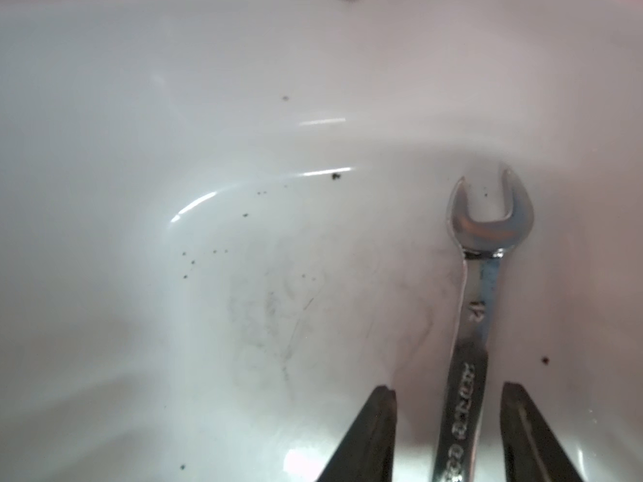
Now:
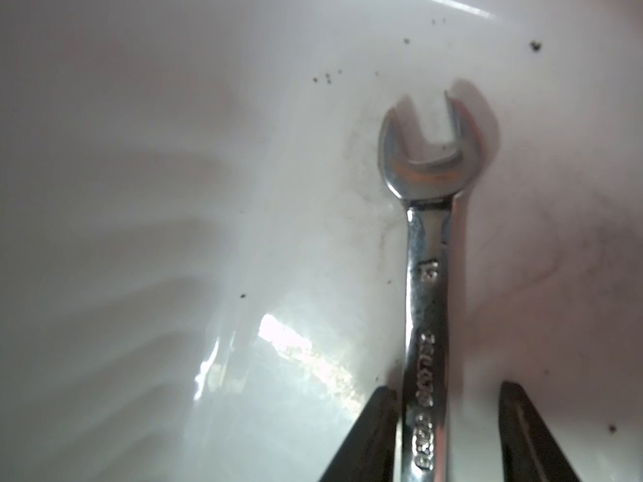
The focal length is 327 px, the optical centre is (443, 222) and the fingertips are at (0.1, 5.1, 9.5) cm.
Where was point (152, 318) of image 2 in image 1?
out of view
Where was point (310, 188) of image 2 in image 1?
[212, 359]
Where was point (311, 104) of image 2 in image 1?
[189, 294]
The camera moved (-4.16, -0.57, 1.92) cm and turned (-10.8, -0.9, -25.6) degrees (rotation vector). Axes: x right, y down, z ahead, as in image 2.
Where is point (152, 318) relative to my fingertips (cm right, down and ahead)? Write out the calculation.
In image 1: out of view, so can't triangulate
Estimated depth: about 8.9 cm
Right of the camera = (x - centre x) * depth / focal length = (152 - 443) * 8.9 / 327 = -7.9 cm
Down from the camera = (y - centre y) * depth / focal length = (318 - 222) * 8.9 / 327 = 2.6 cm
Offset = (right, down, depth) - fingertips = (-7.9, 2.6, 8.9) - (0.1, 5.1, 9.5) = (-8.0, -2.5, -0.6) cm
If I closed now, would that point be between the fingertips? no
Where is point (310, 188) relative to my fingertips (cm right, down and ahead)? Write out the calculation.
In image 1: (212, 359)
Lens distortion: small
Corrected for the turn = (212, 359) rotated by (10.8, 0.9, 25.6) degrees = (204, 187)
Parallax in x = 204 - 310 = -106 px
Pixels from centre = 204 - 443 = -239 px
Depth = (focal length * move right - pixels from centre * move ahead) / parallax = (327 * (-4.16) - (-239) * 1.92) / (-106) = (-1360.32 - (-458.88)) / (-106) = -901.44 / (-106) = 8.5 cm
Right of the camera = (x - centre x) * depth / focal length = (310 - 443) * 8.5 / 327 = -3.5 cm
Down from the camera = (y - centre y) * depth / focal length = (188 - 222) * 8.5 / 327 = -0.9 cm
Offset = (right, down, depth) - fingertips = (-3.5, -0.9, 8.5) - (0.1, 5.1, 9.5) = (-3.6, -6.0, -1.0) cm
If I closed now, would that point be between the fingertips? no
